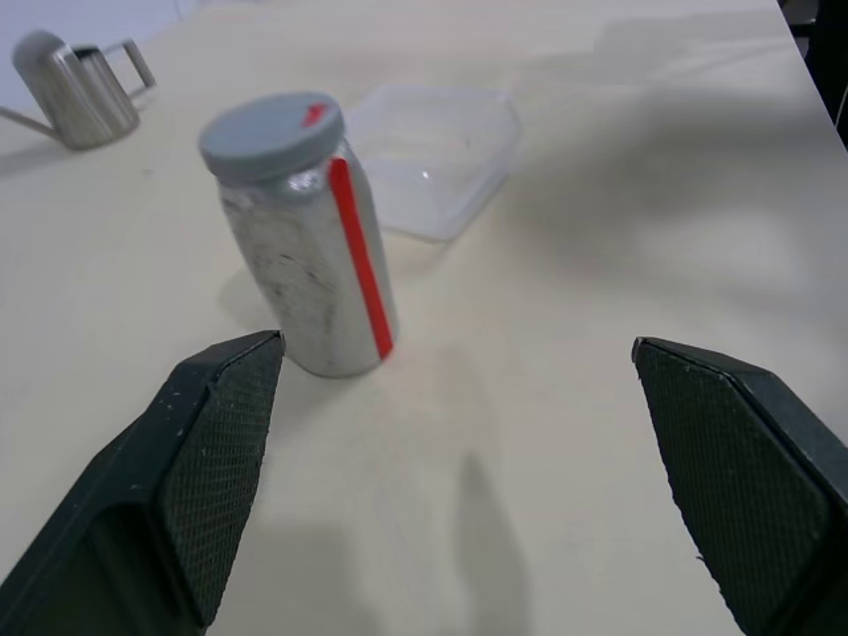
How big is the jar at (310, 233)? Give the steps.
True size ~ 12.2 cm
Edge pixels: (257, 99), (366, 371)
Apparent size = sqrt((366 - 257)**2 + (371 - 99)**2) = 293 px
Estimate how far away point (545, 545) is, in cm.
17.1
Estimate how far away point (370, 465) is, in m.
0.206
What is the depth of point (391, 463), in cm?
20.5
